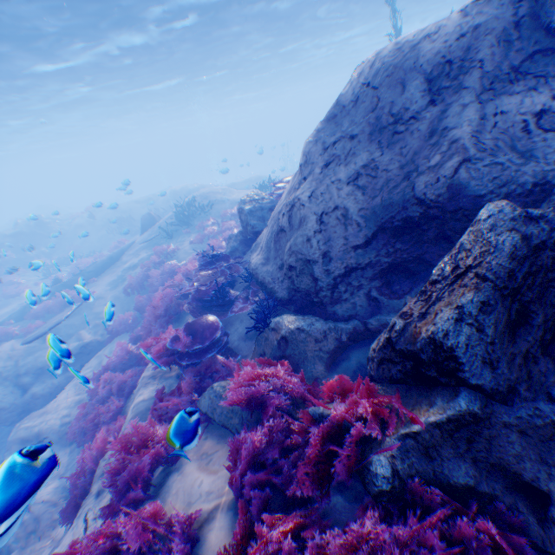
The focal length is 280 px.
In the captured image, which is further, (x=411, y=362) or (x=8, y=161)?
(x=8, y=161)

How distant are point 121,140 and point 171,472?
7946cm

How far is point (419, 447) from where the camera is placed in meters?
2.46

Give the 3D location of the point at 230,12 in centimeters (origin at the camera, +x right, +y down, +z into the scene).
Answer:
(-294, -1650, 1728)

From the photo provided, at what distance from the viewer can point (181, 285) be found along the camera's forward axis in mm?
9227

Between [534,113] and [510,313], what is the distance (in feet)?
9.79

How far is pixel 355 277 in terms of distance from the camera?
5004 mm

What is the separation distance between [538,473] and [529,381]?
72 centimetres

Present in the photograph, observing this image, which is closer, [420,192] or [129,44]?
[420,192]

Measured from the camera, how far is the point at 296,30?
23.4m

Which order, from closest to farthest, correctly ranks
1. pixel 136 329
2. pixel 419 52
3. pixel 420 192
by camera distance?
pixel 420 192
pixel 419 52
pixel 136 329

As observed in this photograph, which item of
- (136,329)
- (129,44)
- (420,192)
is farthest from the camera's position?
(129,44)

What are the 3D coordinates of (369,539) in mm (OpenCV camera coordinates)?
(708, 2011, 2127)

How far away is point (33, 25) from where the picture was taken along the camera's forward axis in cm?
1348

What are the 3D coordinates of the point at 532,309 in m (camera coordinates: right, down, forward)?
(2.23, 0.28, 2.43)

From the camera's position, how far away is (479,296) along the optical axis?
94.3 inches

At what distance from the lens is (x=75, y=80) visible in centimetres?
2161

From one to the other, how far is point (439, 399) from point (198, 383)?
4.19 meters

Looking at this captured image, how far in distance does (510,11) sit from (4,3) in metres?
18.2

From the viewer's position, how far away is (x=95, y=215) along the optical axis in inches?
1061

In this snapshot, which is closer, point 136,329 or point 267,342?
point 267,342

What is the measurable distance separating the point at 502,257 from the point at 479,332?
0.66 meters

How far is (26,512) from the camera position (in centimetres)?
237
